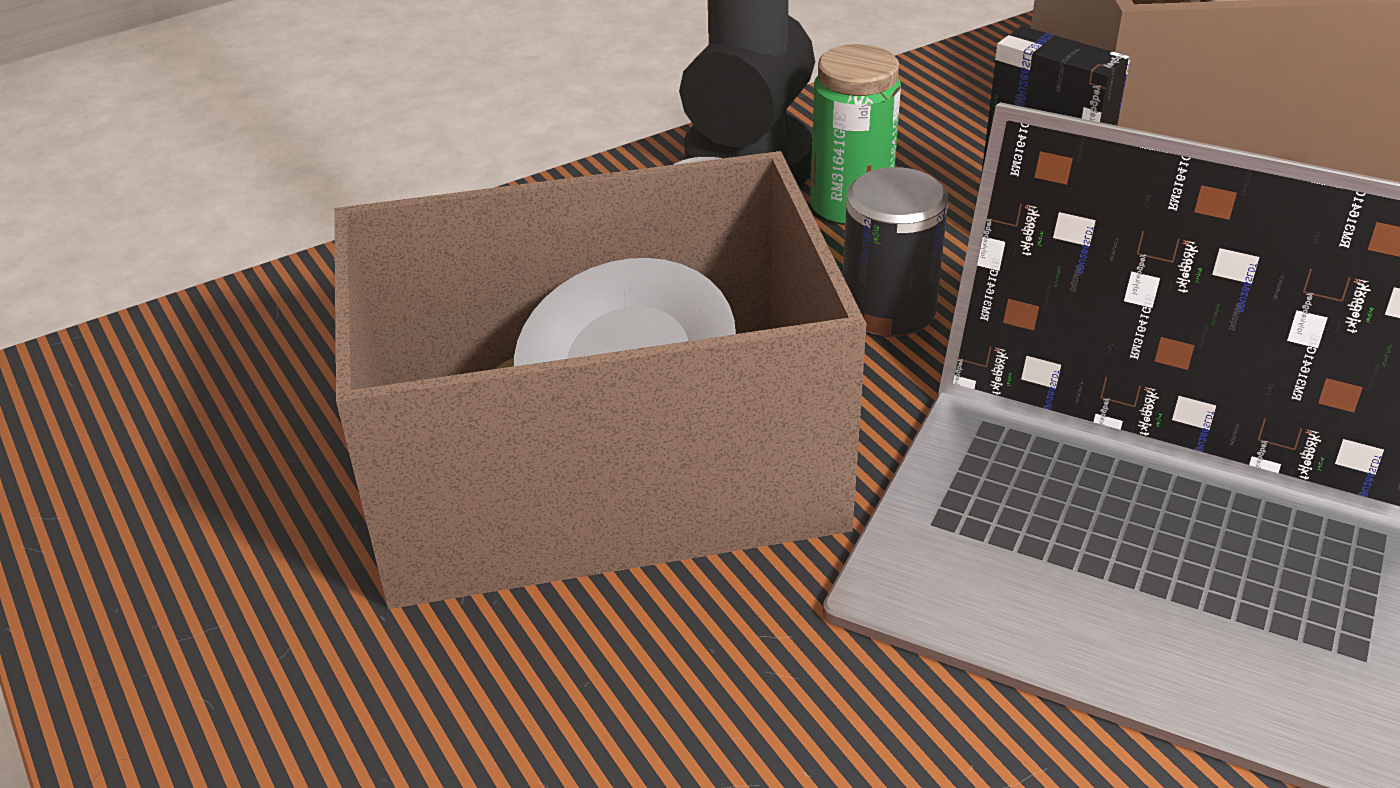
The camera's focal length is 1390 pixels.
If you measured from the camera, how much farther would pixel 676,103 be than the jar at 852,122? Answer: roughly 152 cm
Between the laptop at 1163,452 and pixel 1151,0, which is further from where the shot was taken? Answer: pixel 1151,0
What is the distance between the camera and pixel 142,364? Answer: roughly 106 cm
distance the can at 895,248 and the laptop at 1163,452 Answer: roughly 23 cm
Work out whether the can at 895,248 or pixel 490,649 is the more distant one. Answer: the can at 895,248
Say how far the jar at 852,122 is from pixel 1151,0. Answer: roughly 44 cm
